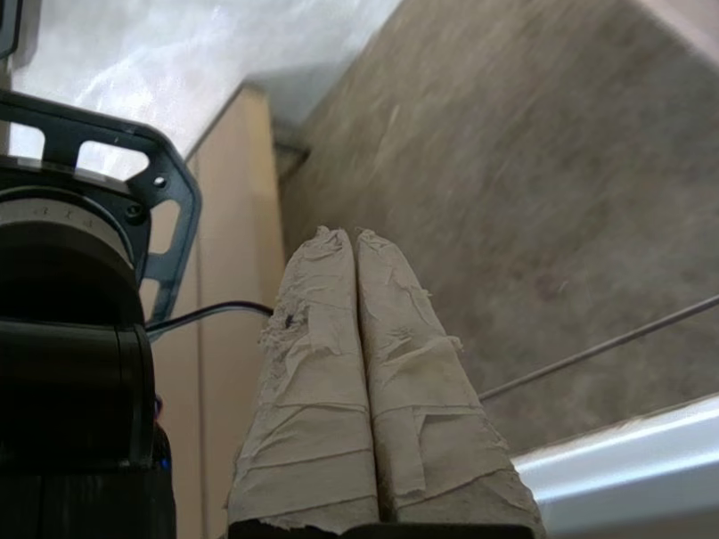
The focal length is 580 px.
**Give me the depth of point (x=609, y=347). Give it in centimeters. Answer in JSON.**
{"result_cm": 44.9}

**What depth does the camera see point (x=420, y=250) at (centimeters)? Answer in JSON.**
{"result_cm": 60.2}

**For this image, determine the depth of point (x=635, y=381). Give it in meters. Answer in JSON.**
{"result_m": 0.431}

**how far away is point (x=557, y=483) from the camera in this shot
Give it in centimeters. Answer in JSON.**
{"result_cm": 49.6}

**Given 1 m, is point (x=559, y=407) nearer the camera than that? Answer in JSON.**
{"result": true}

